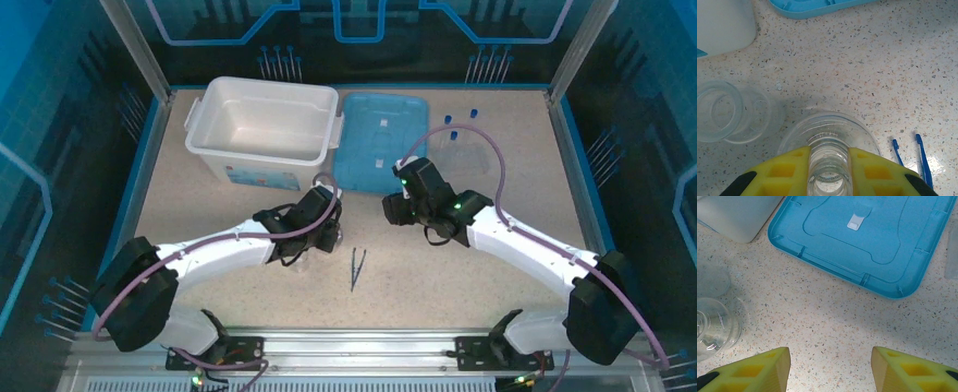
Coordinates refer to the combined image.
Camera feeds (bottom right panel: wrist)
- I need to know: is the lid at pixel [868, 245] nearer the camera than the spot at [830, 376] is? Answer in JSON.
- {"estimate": false}
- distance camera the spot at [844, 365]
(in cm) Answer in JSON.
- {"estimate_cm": 21.1}
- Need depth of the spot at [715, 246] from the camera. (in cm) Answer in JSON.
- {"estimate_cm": 27.5}
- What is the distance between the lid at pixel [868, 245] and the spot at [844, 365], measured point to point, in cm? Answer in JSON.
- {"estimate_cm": 17.7}
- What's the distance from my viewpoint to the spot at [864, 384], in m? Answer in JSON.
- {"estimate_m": 0.203}
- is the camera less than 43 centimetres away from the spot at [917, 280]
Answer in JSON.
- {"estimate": true}
